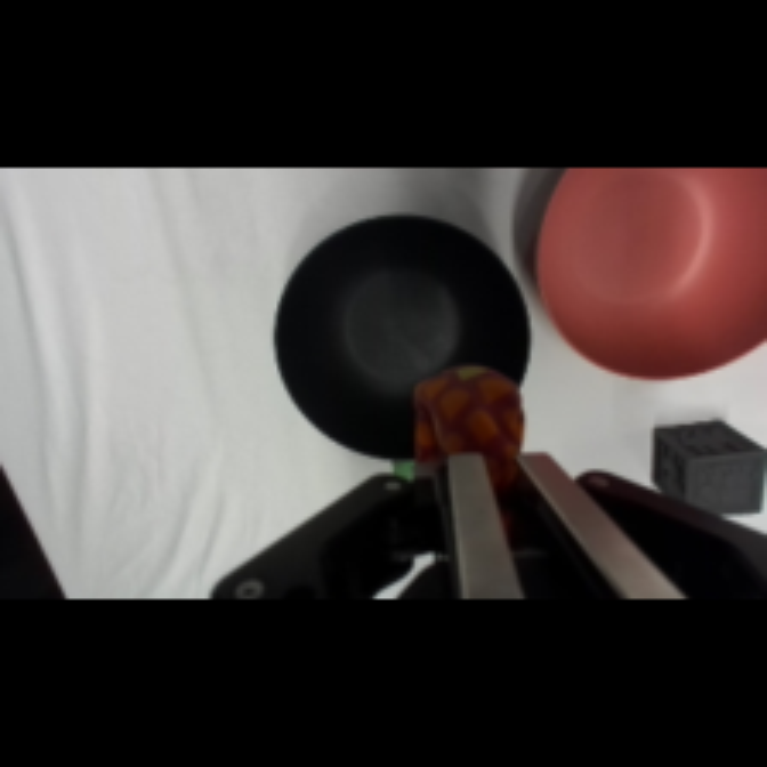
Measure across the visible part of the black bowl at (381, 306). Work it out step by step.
Physical size ≈ 16.9 cm
Edges: (296, 396), (498, 261)
Size in pixels = √((498 - 296)² + (396 - 261)²) = 243 px
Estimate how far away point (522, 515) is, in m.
0.113
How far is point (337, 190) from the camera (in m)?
0.309
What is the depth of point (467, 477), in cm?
10.4
